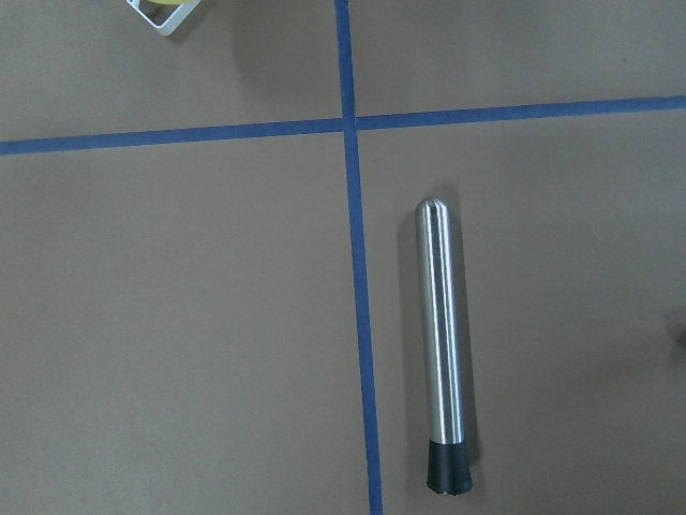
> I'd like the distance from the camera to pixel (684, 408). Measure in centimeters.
approximately 37.5 centimeters
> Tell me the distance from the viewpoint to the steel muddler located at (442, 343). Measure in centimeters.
approximately 35.5 centimeters
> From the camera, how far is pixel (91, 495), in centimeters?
approximately 37.3 centimeters
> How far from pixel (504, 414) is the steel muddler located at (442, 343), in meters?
approximately 0.078 meters
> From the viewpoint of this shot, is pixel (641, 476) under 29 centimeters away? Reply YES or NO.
NO
